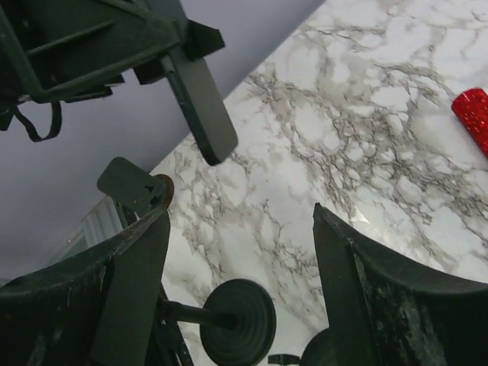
Is the claim 'the black round-based stand seen at (318, 362) is not on the right side of the photo' correct?
1. no
2. yes
1
Which vertical edge of the picture, right or left, is nearest to the black round-based stand seen at (318, 362)?
1. left
2. right
2
